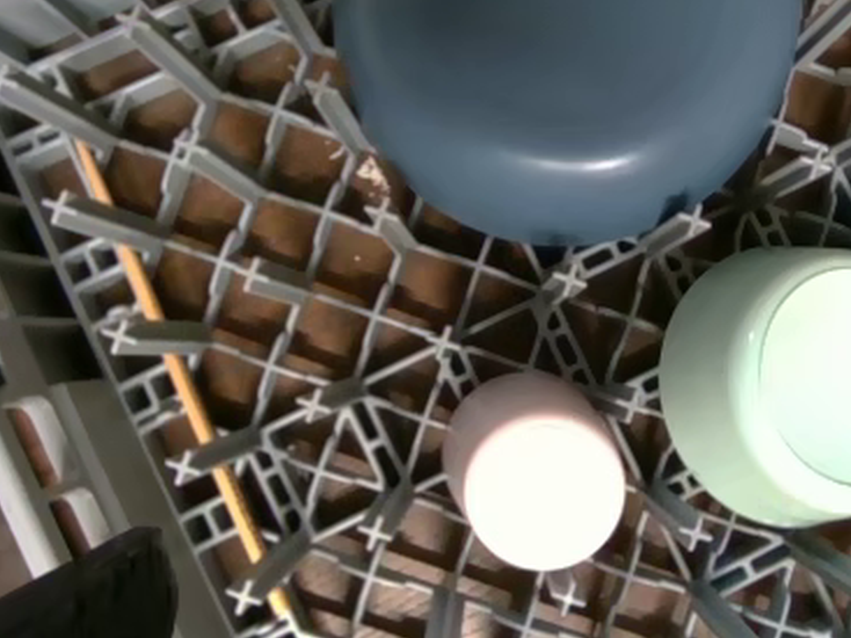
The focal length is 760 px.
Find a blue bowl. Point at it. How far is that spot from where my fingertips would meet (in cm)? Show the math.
Where the fingertips would meet: at (527, 590), depth ~ 9.5 cm
Blue bowl: at (569, 29), depth ~ 28.0 cm
Ahead = object depth - fingertip depth = 28.0 - 9.5 = 18.5 cm
Right of the fingertips ~ 1.5 cm
Down from the fingertips ~ -14.1 cm
Total distance = sqrt(ahead**2 + right**2 + down**2) = sqrt(18.5**2 + 1.5**2 + (-14.1)**2) = 23.3 cm
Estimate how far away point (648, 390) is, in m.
0.36
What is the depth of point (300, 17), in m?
0.32
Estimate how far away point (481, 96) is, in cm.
28.1
